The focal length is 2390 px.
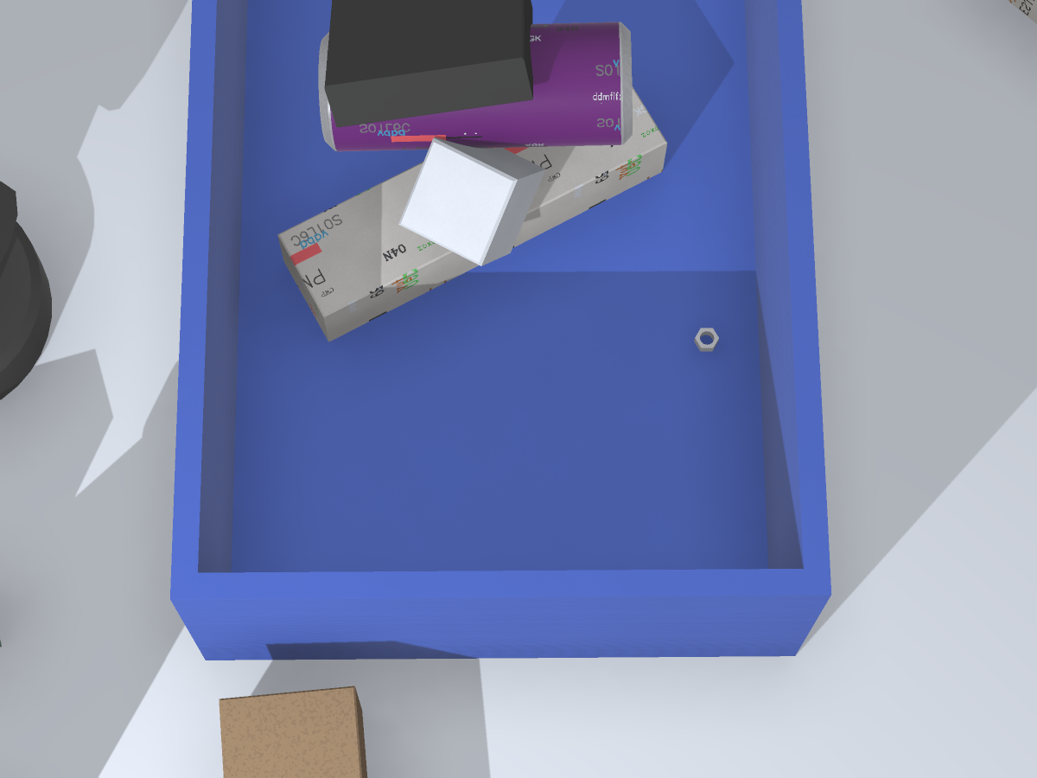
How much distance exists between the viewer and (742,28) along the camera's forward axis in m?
1.15

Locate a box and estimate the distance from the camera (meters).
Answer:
[426,57], 1.000 meters

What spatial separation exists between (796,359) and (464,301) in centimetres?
19.2

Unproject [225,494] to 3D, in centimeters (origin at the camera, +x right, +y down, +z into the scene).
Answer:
(-12.8, 4.6, 103.8)

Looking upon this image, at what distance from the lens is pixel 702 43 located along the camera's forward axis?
114.2 cm

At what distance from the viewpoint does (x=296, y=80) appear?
1134 millimetres

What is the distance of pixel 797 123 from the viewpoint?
3.287 ft

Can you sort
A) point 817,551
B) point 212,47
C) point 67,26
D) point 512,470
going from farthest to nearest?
point 67,26 > point 512,470 > point 212,47 > point 817,551

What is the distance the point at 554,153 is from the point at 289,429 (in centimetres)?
17.3

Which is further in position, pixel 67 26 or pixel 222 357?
pixel 67 26

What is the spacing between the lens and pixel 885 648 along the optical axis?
3.461 ft

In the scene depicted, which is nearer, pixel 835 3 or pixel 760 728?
pixel 760 728

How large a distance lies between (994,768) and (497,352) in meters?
0.29

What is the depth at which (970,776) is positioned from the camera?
40.86 inches

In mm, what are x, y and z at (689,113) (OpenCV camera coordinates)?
(81, -130, 1131)

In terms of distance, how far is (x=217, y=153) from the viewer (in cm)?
101.6

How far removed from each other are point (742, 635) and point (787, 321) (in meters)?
0.14

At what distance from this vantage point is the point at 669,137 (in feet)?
3.70
